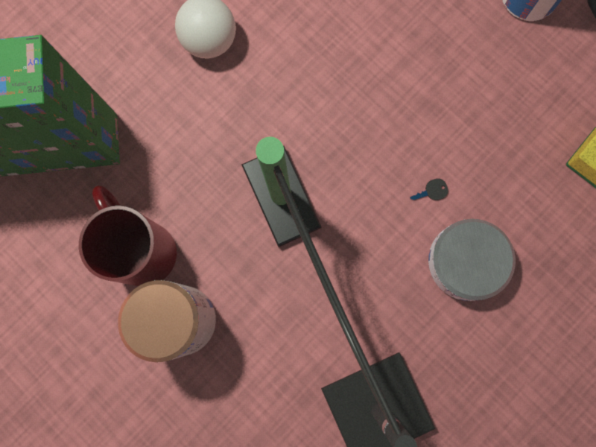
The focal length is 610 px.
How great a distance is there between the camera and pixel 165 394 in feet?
2.120

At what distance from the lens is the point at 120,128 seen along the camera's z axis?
0.693m

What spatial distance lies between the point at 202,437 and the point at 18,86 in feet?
1.276

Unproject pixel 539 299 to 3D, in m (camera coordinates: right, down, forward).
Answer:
(0.260, 0.082, 0.653)

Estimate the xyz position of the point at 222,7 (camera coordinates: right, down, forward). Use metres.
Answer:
(-0.082, -0.233, 0.653)

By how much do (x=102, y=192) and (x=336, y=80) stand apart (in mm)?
289

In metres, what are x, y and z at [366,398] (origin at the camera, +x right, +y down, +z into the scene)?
(0.071, 0.182, 0.626)

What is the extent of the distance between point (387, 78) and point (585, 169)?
0.237 metres

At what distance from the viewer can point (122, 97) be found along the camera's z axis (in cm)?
69.8

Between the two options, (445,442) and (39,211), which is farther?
(39,211)

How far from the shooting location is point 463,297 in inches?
24.56

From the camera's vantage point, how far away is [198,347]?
0.615m

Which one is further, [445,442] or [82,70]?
[82,70]

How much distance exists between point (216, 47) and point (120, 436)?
0.430 meters

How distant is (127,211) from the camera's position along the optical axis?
0.589 metres

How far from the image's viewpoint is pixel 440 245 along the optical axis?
629 millimetres

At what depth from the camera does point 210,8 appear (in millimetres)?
643

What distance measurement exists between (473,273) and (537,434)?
18.3 cm

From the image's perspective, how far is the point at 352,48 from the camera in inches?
27.62

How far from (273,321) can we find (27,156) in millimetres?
309

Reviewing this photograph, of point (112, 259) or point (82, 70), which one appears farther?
point (82, 70)
